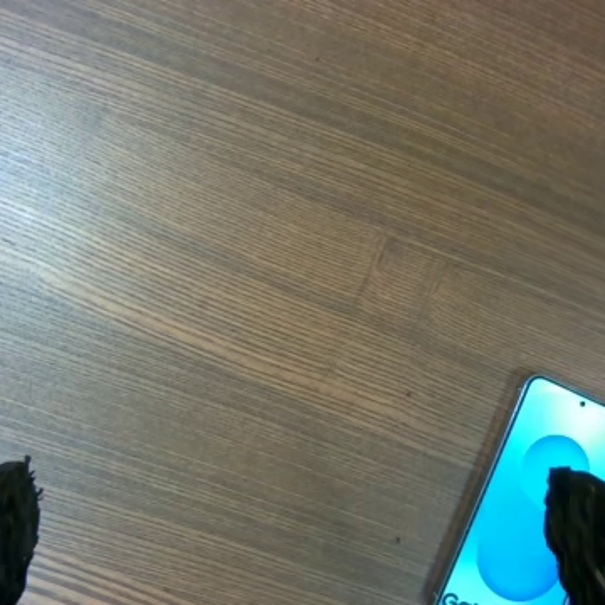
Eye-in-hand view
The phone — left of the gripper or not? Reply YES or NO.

NO

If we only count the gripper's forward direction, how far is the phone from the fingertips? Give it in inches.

6.8 in

